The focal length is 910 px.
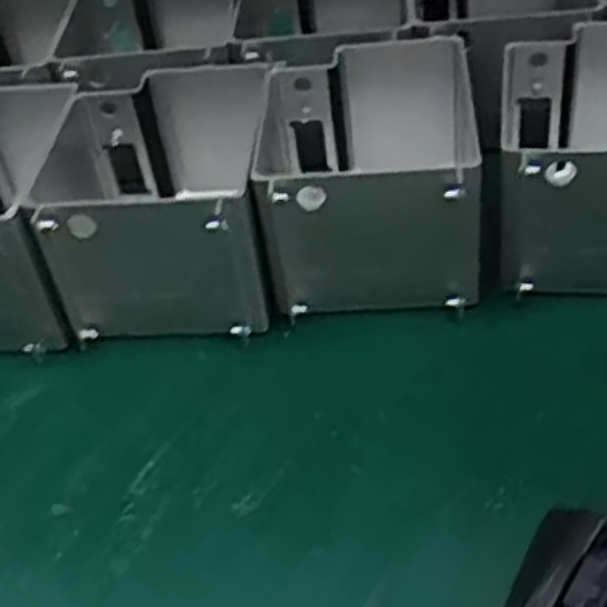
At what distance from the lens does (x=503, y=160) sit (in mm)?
489

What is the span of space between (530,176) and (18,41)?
47.3 centimetres

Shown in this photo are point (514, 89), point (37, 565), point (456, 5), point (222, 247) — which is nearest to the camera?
point (37, 565)

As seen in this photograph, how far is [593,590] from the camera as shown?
1.151ft

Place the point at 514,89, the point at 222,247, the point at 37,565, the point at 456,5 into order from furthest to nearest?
the point at 456,5, the point at 514,89, the point at 222,247, the point at 37,565

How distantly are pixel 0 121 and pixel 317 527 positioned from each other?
0.368 metres

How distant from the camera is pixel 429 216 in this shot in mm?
518

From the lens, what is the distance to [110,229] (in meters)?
0.512

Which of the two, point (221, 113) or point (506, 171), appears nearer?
point (506, 171)

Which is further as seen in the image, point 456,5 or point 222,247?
point 456,5

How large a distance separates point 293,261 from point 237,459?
4.79 inches

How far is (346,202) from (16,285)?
0.648ft

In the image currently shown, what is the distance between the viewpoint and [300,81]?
58.9 cm

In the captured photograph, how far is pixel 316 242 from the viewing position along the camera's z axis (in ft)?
1.748

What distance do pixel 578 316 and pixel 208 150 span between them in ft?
0.910

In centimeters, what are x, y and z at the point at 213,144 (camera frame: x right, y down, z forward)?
(-6.4, -11.3, 64.2)

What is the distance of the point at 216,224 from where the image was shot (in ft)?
1.621

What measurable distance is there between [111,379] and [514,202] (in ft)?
0.844

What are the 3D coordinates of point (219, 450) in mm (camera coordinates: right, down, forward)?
(-46, 80, 502)

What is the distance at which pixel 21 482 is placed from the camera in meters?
0.502

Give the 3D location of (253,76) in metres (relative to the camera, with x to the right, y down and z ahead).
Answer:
(-0.033, -0.149, 0.597)

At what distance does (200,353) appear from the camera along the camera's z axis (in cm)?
55.5

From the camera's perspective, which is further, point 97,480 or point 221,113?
point 221,113
